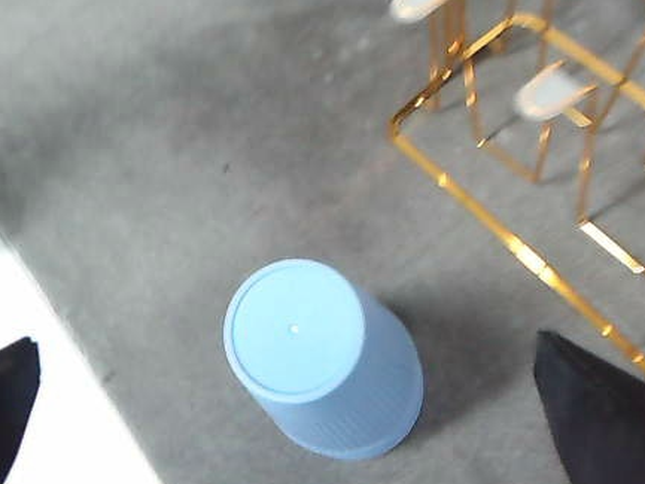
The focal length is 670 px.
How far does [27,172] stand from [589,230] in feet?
1.322

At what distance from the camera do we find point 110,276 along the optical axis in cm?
46.4

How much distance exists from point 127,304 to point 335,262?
5.73 inches

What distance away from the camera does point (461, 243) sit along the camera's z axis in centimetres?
42.0

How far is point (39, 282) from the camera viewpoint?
47.5 cm

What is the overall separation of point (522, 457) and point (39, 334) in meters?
0.317

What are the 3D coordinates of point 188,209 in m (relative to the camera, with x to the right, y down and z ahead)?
(-0.095, -0.023, 0.470)

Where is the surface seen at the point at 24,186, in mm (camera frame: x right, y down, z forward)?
(-230, -42, 507)

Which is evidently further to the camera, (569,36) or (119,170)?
(119,170)

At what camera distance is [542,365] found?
0.123 m

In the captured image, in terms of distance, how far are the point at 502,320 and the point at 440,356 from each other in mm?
41

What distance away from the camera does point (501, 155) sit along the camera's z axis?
432 millimetres

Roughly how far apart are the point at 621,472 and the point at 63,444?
40.1 cm

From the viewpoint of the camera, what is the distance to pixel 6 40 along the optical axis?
0.566 meters

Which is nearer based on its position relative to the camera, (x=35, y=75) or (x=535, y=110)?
(x=535, y=110)

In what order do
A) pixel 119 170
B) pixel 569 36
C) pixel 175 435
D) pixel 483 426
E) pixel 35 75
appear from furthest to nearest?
1. pixel 35 75
2. pixel 119 170
3. pixel 569 36
4. pixel 175 435
5. pixel 483 426

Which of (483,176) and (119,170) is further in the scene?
(119,170)

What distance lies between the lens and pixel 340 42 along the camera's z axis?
491 mm

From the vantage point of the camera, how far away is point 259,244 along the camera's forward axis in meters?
0.448

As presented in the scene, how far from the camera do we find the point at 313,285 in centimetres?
27.2

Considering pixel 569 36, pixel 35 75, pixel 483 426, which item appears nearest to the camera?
pixel 483 426

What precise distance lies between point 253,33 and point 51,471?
1.111 feet

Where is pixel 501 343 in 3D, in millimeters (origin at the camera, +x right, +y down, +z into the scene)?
(101, 57, 395)
